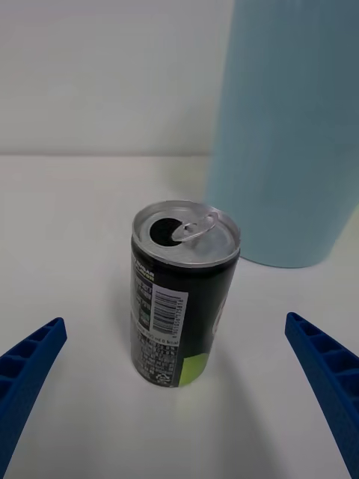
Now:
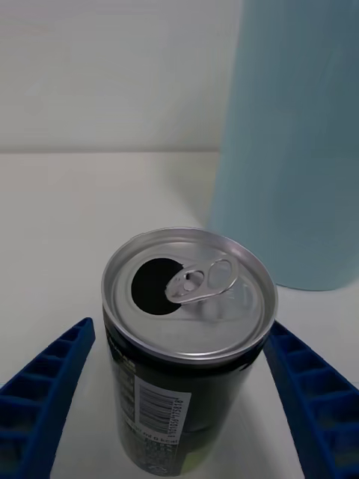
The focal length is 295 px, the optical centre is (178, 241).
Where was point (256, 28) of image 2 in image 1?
[237, 60]
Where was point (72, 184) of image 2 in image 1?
[82, 182]
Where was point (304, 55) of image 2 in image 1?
[271, 82]
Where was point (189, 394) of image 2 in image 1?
[187, 294]
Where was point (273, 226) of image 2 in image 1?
[252, 213]
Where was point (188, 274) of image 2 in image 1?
[185, 226]
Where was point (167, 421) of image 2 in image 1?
[172, 321]
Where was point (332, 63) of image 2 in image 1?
[290, 89]
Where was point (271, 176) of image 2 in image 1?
[249, 172]
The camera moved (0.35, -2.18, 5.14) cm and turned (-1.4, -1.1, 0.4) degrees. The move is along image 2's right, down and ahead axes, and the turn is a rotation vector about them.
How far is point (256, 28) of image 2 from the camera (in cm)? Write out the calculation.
Match in image 1: (237, 60)
Lens distortion: small
Corrected for the turn = (237, 60) rotated by (1.4, 1.1, -0.4) degrees = (243, 49)
Disparity in y = 49 - 28 = 21 px
Pixels from centre = 49 - 241 = -192 px
Depth = (focal length * move down - pixels from centre * move ahead) / disparity = (295 * (-2.18) - (-192) * 5.14) / 21 = (-643.1 - (-986.88)) / 21 = 343.78 / 21 = 16.4 cm
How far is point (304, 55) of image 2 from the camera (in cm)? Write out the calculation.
Match in image 1: (271, 82)
Lens distortion: small
Corrected for the turn = (271, 82) rotated by (1.4, 1.1, -0.4) degrees = (277, 71)
Disparity in x = 277 - 304 = -27 px
Pixels from centre = 277 - 178 = 99 px
Depth = (focal length * move right - pixels from centre * move ahead) / disparity = (295 * 0.35 - 99 * 5.14) / (-27) = (103.25 - 508.86) / (-27) = -405.61 / (-27) = 15.0 cm
